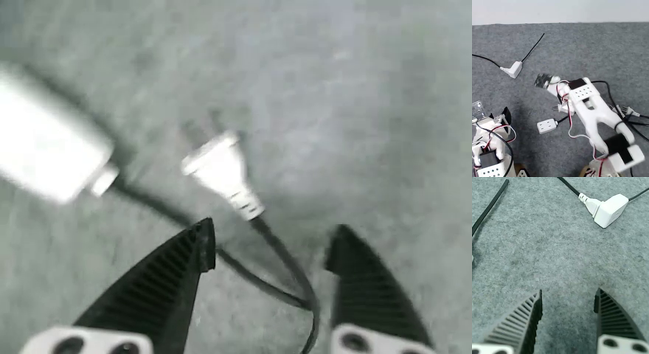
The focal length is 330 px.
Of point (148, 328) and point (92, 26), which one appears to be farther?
point (92, 26)

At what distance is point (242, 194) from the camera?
0.16 metres

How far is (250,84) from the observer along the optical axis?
0.14 metres

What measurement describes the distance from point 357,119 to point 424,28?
1.82 inches

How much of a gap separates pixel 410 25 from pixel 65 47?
143 mm

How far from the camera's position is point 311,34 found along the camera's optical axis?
0.462ft

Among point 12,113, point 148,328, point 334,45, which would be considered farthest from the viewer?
point 334,45

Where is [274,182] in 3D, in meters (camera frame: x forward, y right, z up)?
(0.159, 0.020, -0.004)

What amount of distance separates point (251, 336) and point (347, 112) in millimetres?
130

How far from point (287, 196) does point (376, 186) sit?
44 millimetres

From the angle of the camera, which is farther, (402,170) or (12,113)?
(402,170)

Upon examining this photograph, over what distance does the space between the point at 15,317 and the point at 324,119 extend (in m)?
0.18

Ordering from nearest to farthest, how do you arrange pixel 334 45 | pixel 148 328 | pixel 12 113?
pixel 148 328 → pixel 12 113 → pixel 334 45

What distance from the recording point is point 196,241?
11.5 centimetres

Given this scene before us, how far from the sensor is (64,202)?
152 mm

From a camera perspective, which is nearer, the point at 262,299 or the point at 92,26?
the point at 92,26

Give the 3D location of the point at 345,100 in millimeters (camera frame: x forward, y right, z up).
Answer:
(150, 51, 33)

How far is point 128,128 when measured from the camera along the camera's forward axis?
0.14 m

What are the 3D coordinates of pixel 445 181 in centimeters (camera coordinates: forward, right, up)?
(16.7, 10.6, -0.4)

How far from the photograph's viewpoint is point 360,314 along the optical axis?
0.08 metres

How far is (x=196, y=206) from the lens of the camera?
159mm

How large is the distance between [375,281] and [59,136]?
11.6 centimetres

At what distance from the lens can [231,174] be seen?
151mm
